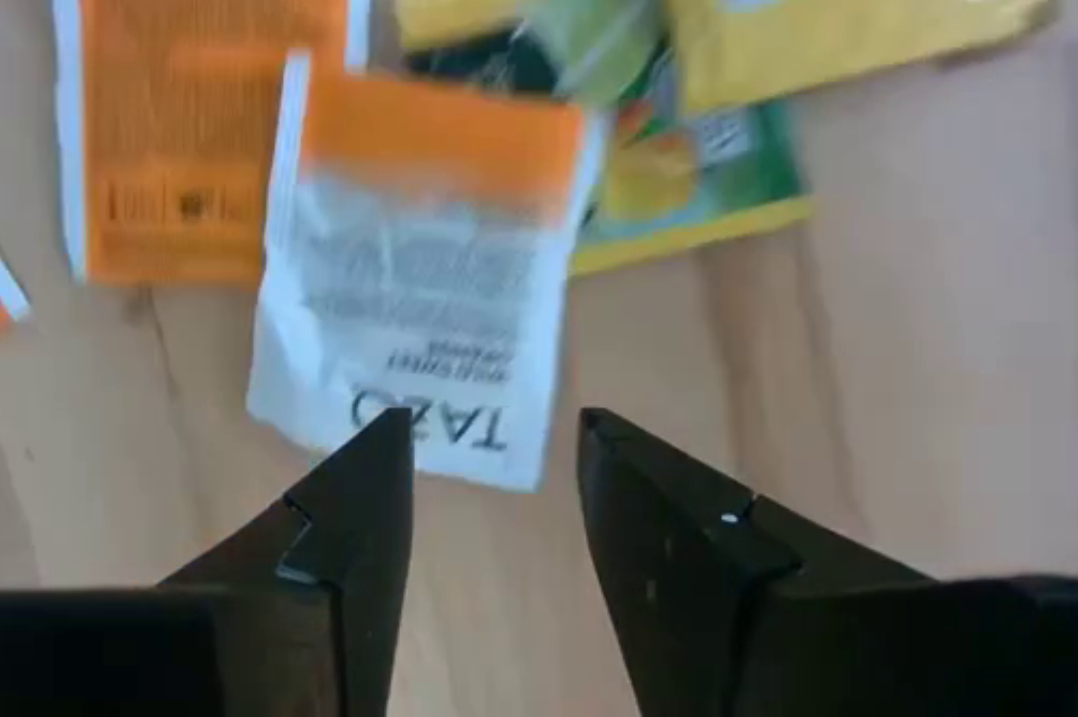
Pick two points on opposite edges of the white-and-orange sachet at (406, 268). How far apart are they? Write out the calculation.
Actual span ≈ 6.2 cm
Edge pixels: (266, 243), (564, 298)
Apparent span = √((564 - 266)² + (298 - 243)²) = 303 px
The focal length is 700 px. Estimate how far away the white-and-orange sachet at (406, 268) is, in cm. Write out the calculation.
Depth = focal length · actual span / apparent span = 700 · 6.2 / 303 = 14.3 cm
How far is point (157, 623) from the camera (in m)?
0.034
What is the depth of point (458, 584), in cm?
16.1
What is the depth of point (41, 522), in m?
0.162
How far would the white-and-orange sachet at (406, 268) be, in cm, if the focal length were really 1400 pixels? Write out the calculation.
Depth = focal length · actual span / apparent span = 1400 · 6.2 / 303 = 28.6 cm
